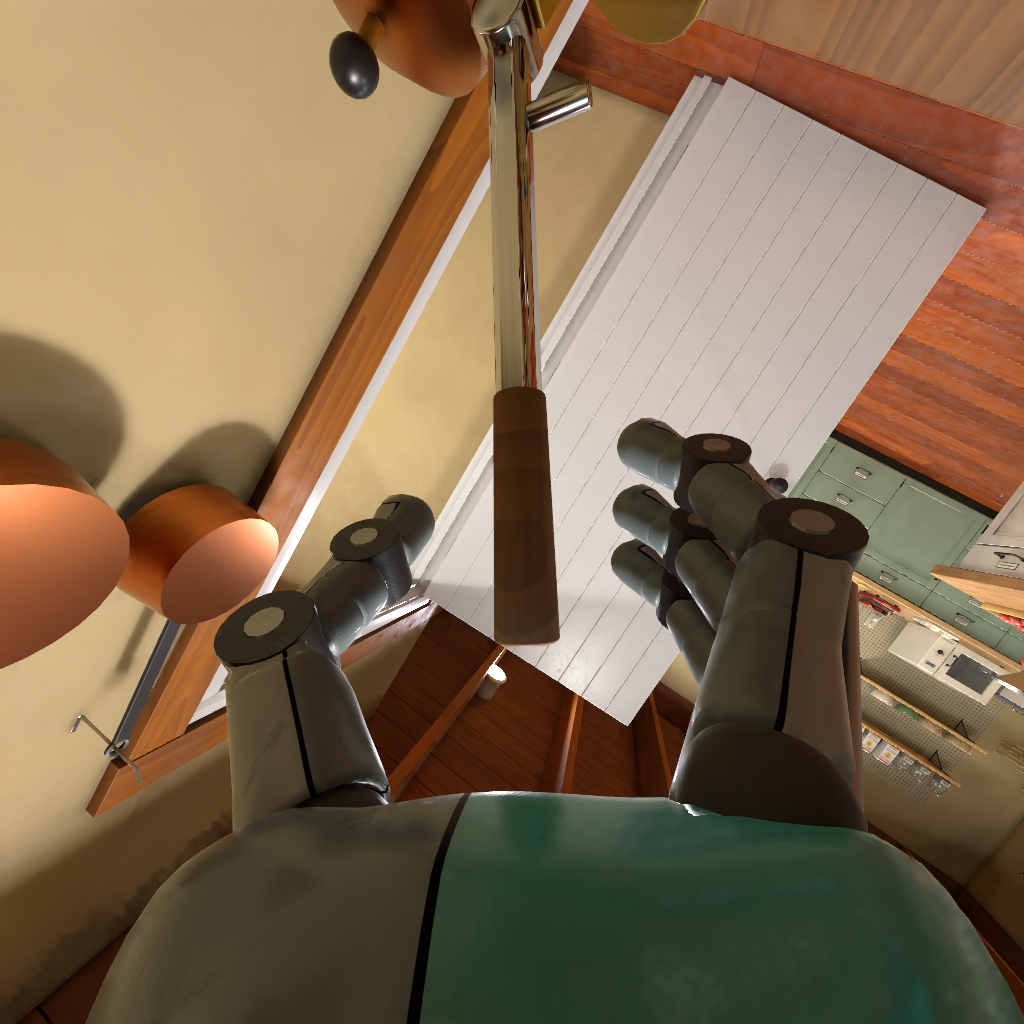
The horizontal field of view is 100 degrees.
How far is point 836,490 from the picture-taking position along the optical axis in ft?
10.256

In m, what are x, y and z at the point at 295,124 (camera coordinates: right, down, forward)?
(-0.195, -0.349, 0.387)

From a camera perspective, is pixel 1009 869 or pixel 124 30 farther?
pixel 1009 869

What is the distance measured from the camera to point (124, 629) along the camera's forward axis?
529 mm

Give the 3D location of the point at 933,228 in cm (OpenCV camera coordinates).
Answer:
(129.1, -86.8, 131.5)

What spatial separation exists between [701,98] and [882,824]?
5.189m

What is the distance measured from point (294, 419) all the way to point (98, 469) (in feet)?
0.696

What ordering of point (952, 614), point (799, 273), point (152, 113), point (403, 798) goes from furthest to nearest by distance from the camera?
point (952, 614) > point (403, 798) > point (799, 273) > point (152, 113)

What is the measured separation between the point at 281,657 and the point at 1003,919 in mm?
5631

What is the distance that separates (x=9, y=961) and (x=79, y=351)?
1.031 meters

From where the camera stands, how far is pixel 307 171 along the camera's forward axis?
41.8 centimetres

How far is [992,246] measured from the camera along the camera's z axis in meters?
1.392

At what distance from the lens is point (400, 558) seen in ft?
0.342

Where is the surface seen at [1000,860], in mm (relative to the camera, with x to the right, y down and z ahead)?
(3832, 2734, 3368)

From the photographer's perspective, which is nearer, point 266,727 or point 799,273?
point 266,727

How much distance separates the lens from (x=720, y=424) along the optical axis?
4.686 ft

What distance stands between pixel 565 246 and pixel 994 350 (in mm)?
1809

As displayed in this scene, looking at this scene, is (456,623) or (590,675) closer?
(590,675)

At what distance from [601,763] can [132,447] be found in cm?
298.8

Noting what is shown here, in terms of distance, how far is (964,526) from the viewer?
2959 mm

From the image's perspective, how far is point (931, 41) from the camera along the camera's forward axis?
0.342 metres

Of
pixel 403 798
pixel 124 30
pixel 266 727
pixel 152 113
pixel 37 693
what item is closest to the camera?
pixel 266 727

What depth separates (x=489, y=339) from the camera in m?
1.764
